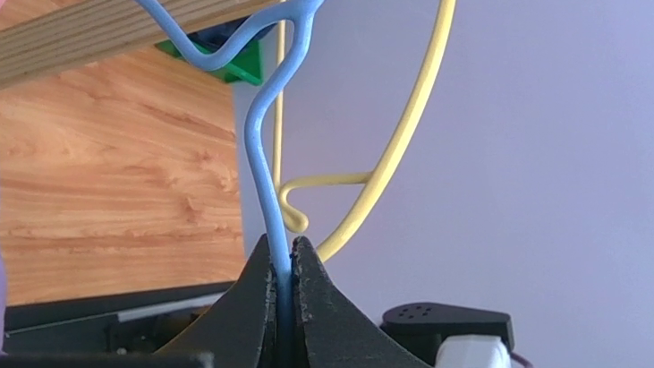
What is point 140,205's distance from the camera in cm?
77.7

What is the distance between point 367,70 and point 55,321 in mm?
640

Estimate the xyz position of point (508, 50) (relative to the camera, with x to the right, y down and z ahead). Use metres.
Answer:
(0.281, -0.208, 0.918)

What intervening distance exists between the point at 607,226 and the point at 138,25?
2.341 ft

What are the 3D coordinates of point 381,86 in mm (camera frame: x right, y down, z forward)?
(91, -167, 998)

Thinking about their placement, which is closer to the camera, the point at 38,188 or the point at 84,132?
the point at 38,188

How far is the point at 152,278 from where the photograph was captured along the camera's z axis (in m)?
0.781

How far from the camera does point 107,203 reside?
71.7cm

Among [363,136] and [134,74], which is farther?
[363,136]

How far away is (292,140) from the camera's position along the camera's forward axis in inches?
41.08

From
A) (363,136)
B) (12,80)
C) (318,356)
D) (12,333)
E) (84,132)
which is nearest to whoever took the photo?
(318,356)

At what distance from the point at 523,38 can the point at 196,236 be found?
591 millimetres

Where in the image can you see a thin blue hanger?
(276,82)

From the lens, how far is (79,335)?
645 millimetres

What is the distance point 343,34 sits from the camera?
1035 millimetres

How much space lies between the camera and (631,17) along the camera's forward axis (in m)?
0.857

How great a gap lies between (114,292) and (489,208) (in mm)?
561

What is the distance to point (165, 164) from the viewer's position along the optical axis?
2.755ft
